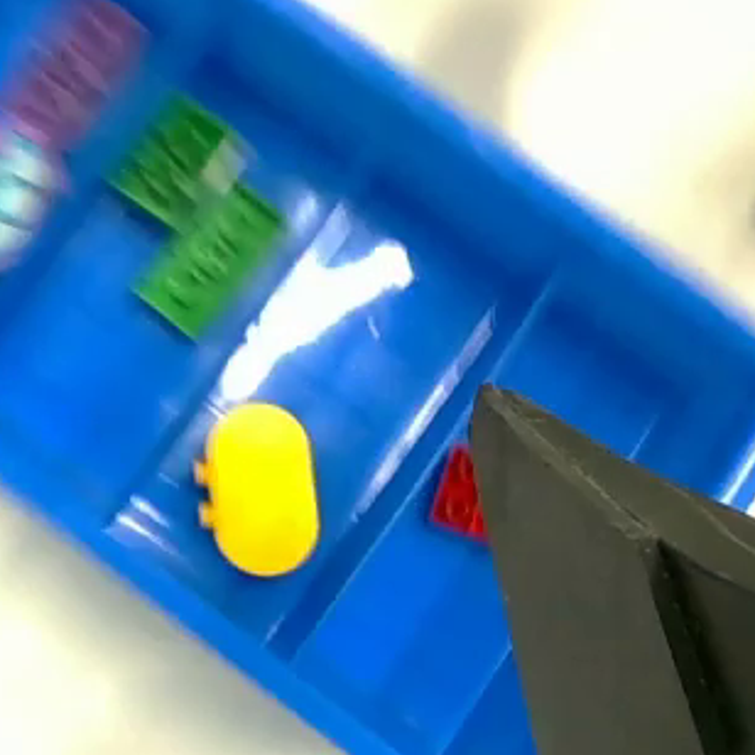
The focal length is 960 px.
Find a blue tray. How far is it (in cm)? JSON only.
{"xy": [435, 273], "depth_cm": 42.1}
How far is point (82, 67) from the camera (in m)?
0.408
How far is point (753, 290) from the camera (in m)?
0.431
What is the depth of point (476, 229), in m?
0.391
